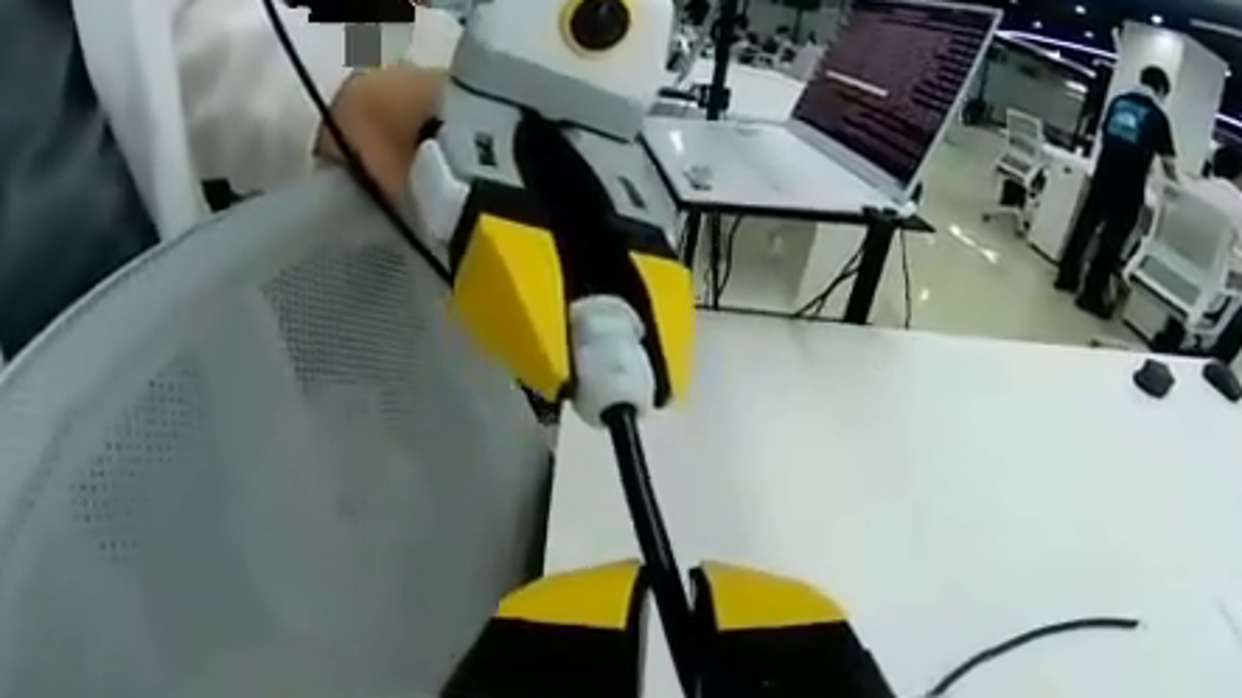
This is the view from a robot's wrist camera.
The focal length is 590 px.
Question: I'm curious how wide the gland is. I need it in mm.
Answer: 18 mm

